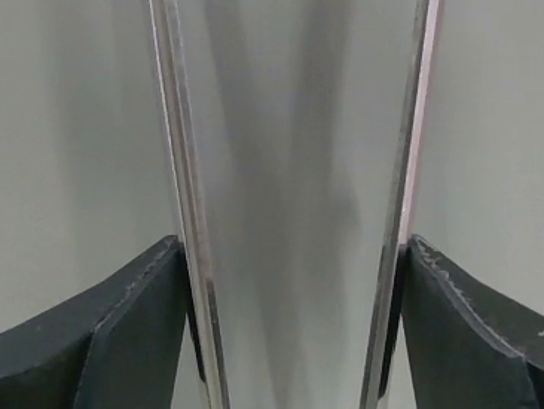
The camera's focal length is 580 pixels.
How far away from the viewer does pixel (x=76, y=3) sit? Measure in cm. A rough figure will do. 15 cm
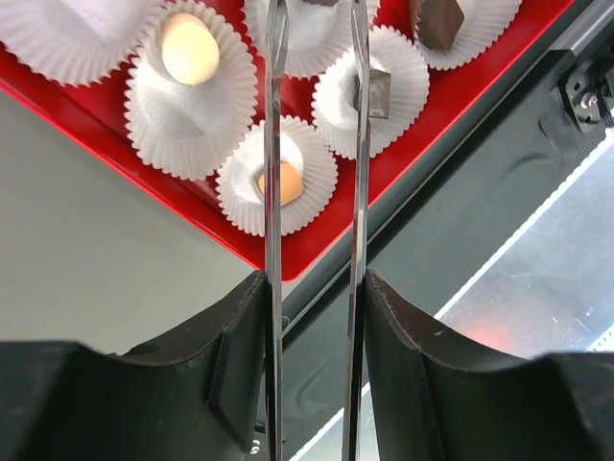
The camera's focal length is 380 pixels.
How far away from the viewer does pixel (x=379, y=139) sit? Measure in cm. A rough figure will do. 24 cm
